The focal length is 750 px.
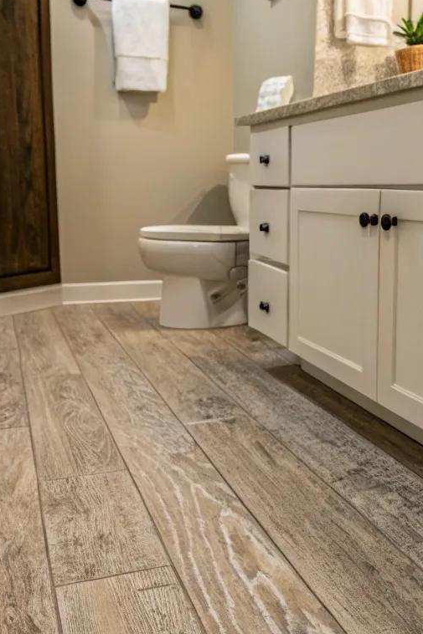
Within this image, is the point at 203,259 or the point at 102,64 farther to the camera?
the point at 102,64

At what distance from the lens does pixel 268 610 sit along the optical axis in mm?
1036

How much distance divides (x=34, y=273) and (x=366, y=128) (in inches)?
90.2

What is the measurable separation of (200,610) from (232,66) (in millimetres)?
3253

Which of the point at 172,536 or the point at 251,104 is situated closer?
the point at 172,536

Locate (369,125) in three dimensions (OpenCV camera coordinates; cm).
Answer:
(34, -41, 161)

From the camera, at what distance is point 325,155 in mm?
1848

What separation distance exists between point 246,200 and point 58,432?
1.82 m

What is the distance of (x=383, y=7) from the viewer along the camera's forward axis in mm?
2442

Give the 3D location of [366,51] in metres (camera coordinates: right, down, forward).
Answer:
(0.53, -0.90, 2.54)

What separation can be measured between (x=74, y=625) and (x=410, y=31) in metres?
1.94

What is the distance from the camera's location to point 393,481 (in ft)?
4.82

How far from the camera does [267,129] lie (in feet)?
7.48

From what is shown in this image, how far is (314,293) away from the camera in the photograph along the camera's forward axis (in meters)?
1.94

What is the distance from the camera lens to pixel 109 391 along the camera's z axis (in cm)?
217

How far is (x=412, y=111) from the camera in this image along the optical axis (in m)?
1.44

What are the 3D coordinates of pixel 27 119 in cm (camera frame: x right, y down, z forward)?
(-82, -89, 352)

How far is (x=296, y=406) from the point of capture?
1.99 metres

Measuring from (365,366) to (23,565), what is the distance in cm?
84

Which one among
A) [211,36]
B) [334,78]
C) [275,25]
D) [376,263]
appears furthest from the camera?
[211,36]

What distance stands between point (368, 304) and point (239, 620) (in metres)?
0.83

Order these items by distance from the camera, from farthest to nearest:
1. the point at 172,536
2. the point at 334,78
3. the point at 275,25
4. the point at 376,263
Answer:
the point at 275,25 > the point at 334,78 > the point at 376,263 > the point at 172,536

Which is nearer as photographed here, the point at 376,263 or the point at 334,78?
the point at 376,263
